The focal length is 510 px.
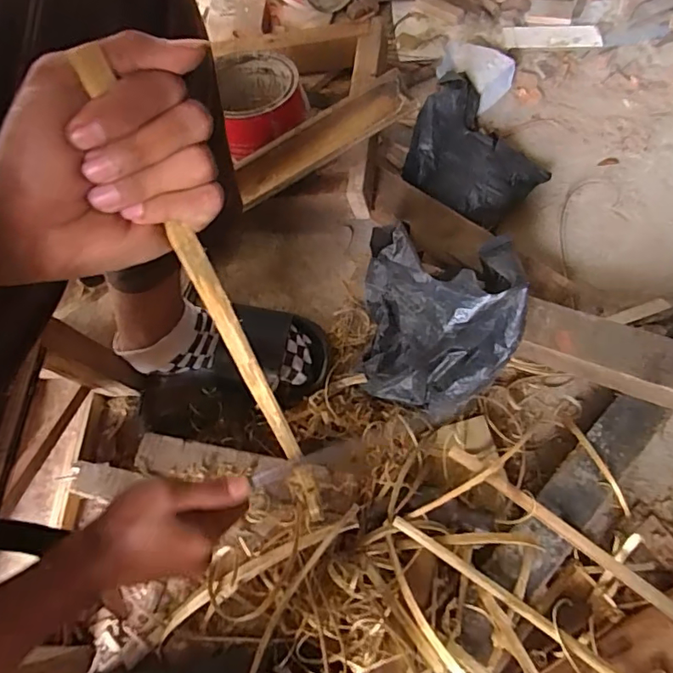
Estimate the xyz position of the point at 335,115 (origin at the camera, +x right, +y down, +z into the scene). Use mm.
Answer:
(-1, -309, 672)

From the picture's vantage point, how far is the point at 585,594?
0.547 meters

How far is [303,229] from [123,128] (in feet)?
1.969

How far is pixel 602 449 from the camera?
56.0 cm

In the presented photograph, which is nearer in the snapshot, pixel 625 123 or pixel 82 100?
pixel 82 100

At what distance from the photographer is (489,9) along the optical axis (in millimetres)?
908

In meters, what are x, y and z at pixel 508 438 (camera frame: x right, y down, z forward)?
(0.210, 0.118, 0.625)

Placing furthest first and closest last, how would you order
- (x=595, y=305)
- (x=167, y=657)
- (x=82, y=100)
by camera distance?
(x=595, y=305), (x=167, y=657), (x=82, y=100)

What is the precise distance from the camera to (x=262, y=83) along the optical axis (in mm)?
777

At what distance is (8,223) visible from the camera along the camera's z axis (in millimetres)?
226

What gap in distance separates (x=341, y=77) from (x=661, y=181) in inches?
22.47

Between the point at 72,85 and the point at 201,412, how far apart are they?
516 mm

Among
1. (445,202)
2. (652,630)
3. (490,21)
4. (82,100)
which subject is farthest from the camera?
(490,21)

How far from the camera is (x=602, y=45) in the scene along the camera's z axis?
33.20 inches

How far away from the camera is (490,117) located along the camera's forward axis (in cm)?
81.9

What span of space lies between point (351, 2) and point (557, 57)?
421mm

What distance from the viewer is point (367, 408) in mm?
637

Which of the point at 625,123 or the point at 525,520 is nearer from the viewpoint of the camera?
the point at 525,520

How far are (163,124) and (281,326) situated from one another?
1.563 ft

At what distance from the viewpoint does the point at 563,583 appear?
0.543 m

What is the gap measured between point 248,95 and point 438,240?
403mm

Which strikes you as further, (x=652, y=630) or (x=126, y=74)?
(x=652, y=630)

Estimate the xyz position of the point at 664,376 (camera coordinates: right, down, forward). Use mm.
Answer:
(357, 40, 538)
